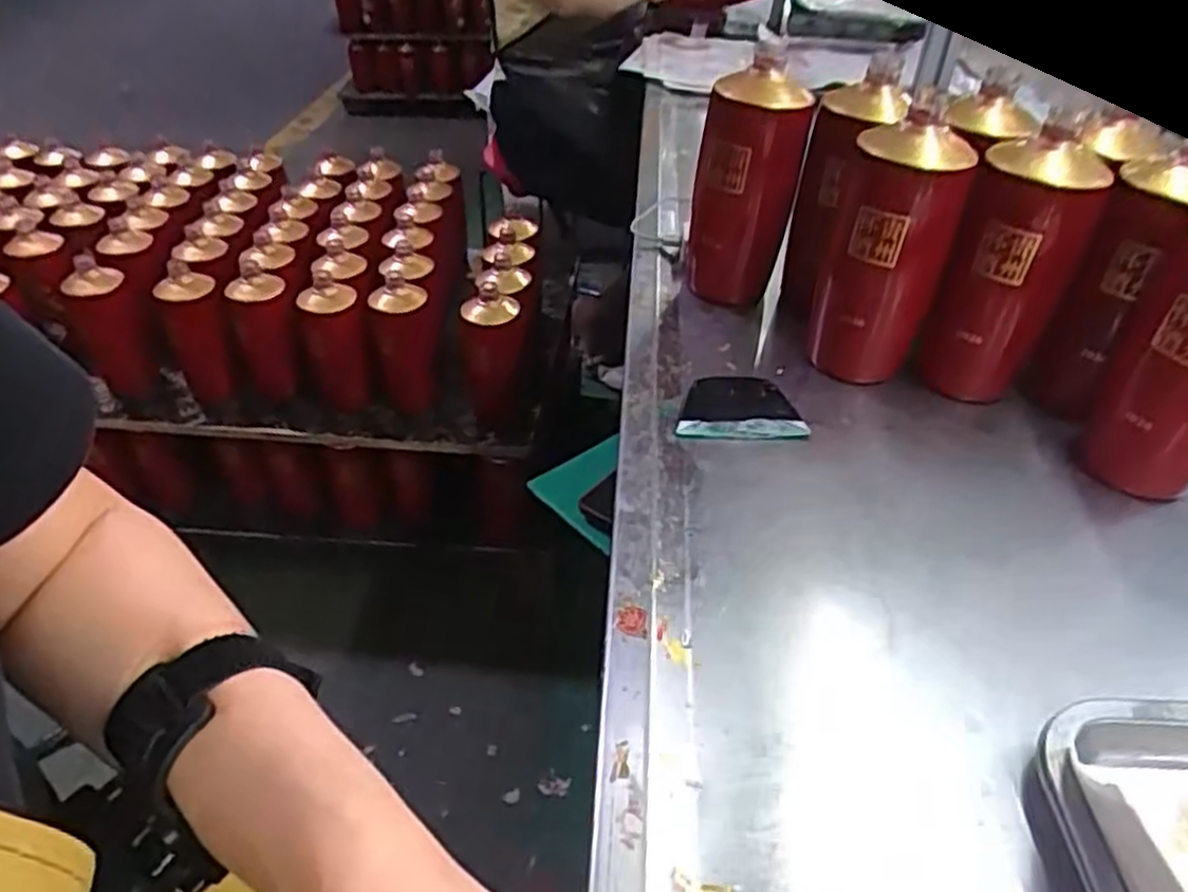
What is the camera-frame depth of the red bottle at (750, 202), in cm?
71.8
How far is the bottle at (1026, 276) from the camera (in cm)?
59.7
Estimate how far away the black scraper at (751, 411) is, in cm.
58.7
